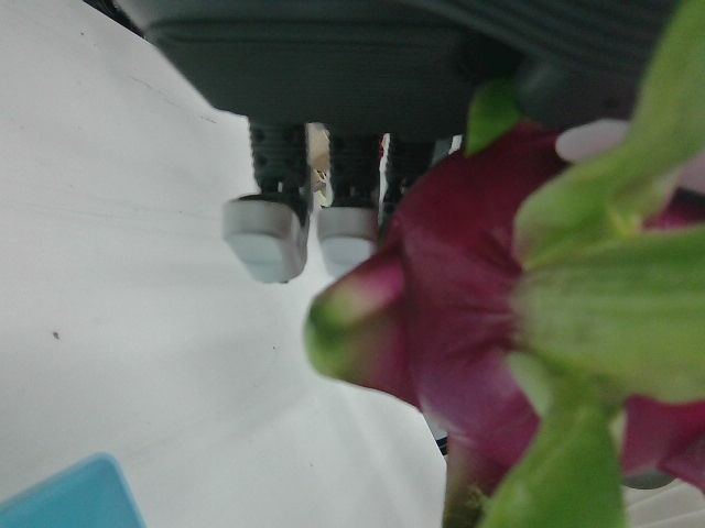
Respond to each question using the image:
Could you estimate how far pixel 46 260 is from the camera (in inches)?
19.02

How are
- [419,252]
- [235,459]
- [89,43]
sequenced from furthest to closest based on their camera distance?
[89,43], [235,459], [419,252]

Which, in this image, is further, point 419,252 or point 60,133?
point 60,133

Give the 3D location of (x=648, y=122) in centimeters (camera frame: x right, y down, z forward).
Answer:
(4.0, -1.9, 6.8)

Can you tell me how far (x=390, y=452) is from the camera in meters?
1.02

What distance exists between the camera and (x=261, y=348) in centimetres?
76.4

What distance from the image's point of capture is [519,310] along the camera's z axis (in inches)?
3.22

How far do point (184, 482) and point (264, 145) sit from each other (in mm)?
467

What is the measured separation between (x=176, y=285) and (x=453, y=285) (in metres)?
0.61

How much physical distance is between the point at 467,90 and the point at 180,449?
52.4 centimetres

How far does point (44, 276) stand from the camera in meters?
0.47

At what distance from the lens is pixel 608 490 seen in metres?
0.07

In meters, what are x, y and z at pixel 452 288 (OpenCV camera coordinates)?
(0.017, 0.005, 0.089)

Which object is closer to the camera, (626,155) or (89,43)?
(626,155)

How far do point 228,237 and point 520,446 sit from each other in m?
0.09

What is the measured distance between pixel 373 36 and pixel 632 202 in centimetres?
4.6

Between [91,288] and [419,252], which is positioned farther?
[91,288]

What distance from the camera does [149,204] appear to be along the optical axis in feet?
2.24

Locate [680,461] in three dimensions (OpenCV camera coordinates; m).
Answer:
(0.055, 0.034, 0.086)

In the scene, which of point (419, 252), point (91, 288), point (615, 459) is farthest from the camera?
point (91, 288)

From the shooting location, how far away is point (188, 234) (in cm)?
73.6

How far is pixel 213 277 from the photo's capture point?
0.74m

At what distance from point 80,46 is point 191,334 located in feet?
1.46
